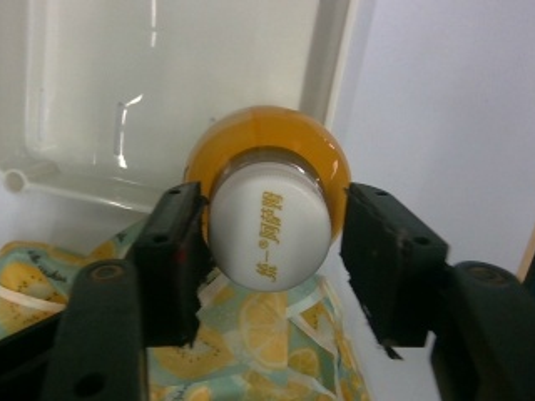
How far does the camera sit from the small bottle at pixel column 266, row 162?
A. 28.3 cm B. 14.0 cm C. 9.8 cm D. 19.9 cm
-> C
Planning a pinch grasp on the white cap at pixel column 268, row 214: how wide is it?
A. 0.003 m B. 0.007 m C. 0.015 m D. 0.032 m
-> D
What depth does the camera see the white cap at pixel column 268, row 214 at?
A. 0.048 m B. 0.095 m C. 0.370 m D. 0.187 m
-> B
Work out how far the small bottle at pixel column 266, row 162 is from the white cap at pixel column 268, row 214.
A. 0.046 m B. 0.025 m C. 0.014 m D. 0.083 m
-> C
